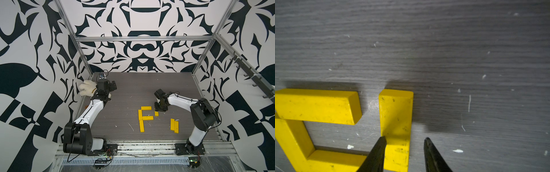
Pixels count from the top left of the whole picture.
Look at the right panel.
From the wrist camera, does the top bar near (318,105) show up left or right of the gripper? left
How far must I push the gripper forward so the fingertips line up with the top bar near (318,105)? 12 millimetres
